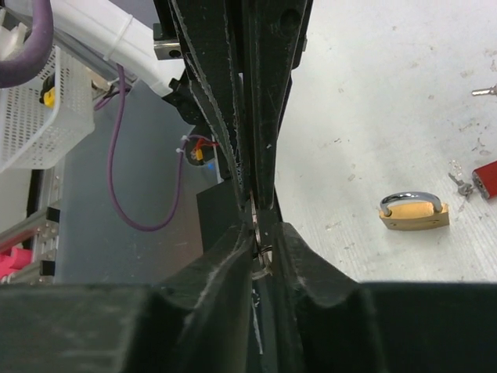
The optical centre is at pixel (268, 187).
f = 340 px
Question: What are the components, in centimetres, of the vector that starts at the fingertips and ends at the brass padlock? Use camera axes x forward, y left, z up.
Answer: (19.2, -16.0, -1.0)

